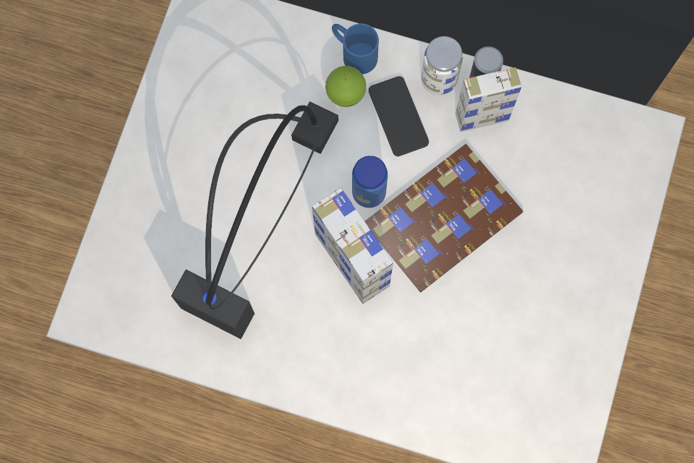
**Is the breadth of the phone smaller than 0.49 ft?**
Yes.

**Is the breadth of the jar at (x=442, y=66) smaller than 0.1 ft?**
No.

**how far away is the phone from the camera in this shot
Tell me briefly.**
7.6 ft, roughly.

